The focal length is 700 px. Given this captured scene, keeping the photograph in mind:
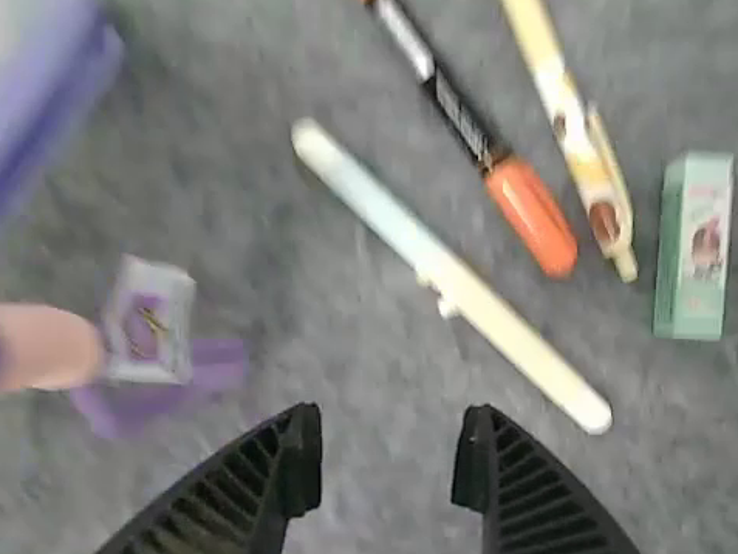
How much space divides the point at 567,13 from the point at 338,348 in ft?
0.464

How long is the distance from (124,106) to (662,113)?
18.6cm

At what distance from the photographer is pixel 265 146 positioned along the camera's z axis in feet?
0.801

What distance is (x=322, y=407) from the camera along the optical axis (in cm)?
23.7

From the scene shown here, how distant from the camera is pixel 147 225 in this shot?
0.794 ft

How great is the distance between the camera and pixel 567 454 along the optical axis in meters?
0.236

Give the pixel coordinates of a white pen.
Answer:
[446,276]

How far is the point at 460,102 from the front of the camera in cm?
23.8

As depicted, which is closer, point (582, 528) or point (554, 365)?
point (582, 528)

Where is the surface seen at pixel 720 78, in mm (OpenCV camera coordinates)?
(122, -69, 246)

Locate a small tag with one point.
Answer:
[149, 322]

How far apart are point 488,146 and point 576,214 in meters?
0.039

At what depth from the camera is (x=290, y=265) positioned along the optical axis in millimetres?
241

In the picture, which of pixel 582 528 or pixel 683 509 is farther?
pixel 683 509

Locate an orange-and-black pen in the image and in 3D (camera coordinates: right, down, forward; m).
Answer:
(452, 106), at (0.028, -0.058, 0.240)

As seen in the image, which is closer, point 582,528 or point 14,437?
point 582,528

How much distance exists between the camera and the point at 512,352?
0.231m

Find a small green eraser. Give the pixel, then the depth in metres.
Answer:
(693, 245), 0.226 metres

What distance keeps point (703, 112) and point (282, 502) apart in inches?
8.17

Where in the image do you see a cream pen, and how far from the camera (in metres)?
[562, 112], 0.236 metres

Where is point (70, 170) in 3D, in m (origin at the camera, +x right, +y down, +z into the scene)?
(-0.102, -0.036, 0.244)

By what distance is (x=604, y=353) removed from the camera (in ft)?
0.781
